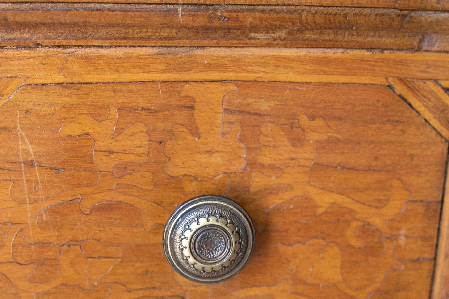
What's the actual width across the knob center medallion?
around 32 mm
